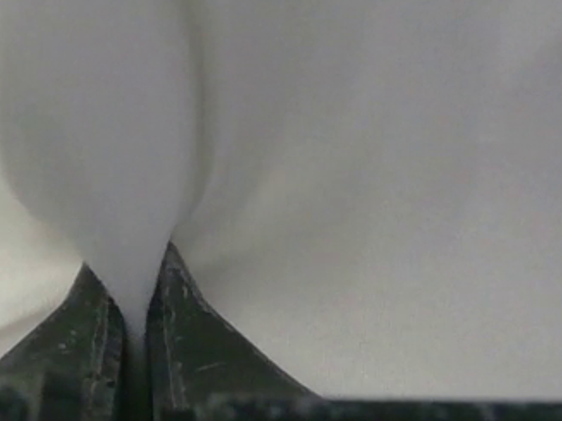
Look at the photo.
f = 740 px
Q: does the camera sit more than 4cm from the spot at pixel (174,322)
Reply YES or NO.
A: YES
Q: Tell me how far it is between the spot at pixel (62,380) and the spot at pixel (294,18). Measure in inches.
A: roughly 7in
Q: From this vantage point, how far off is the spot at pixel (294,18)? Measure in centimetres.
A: roughly 23cm
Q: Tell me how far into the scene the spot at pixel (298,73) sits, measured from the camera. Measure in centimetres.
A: roughly 23cm
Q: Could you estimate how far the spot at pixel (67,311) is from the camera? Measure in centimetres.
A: roughly 10cm
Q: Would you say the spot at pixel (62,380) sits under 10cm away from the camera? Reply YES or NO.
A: YES
